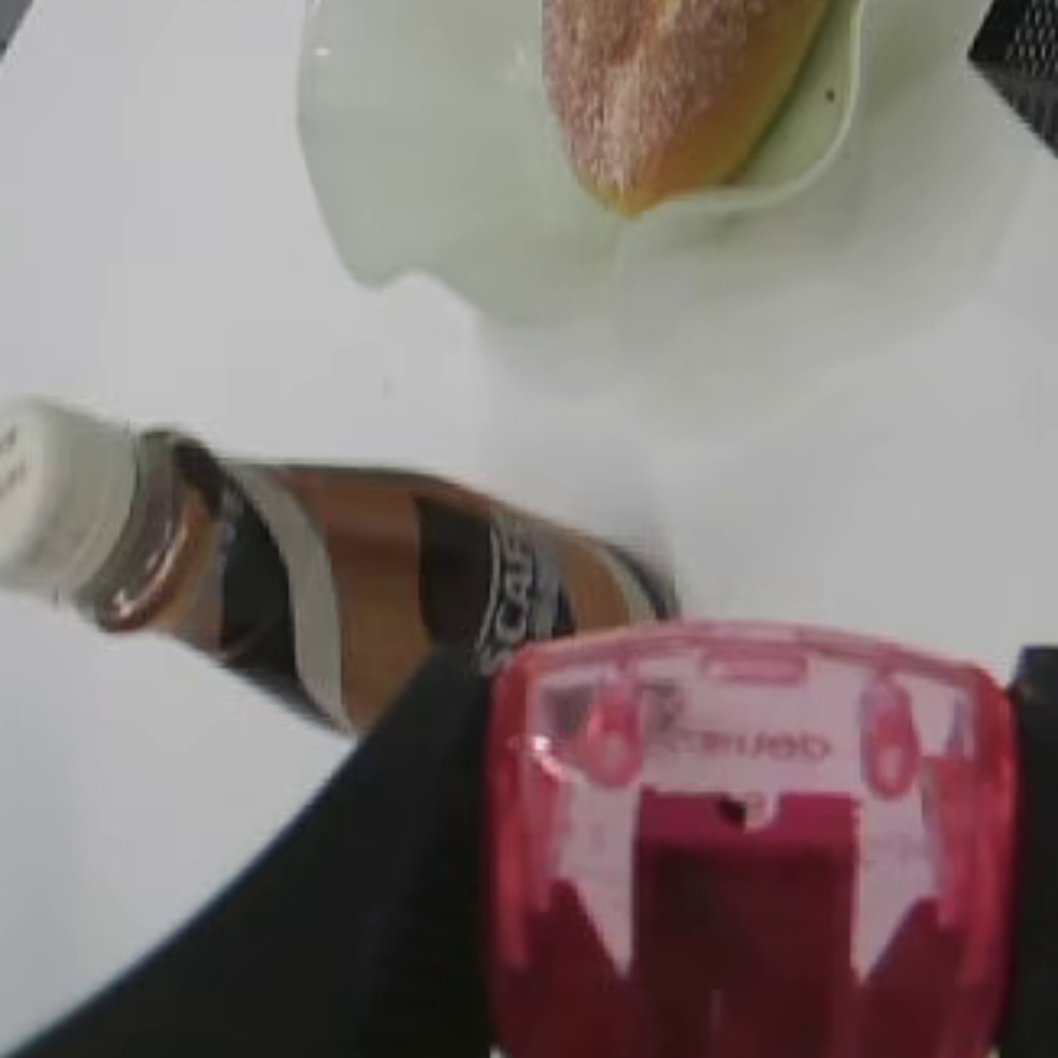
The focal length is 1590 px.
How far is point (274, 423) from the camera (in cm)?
50.6
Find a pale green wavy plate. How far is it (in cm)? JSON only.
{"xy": [442, 98], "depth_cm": 46.9}
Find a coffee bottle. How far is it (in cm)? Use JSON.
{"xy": [322, 566], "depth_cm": 31.2}
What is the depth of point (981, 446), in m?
0.361
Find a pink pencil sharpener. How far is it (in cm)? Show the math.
Position in the image: (748, 890)
Endpoints: (491, 910), (1014, 910)
Size in the image = 1014 - 491 = 523 px
Real size ≈ 3.3 cm
Distance = focal length * real size / size in the image = 1590 * 3.3 / 523 = 10.0 cm
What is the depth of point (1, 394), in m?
0.601
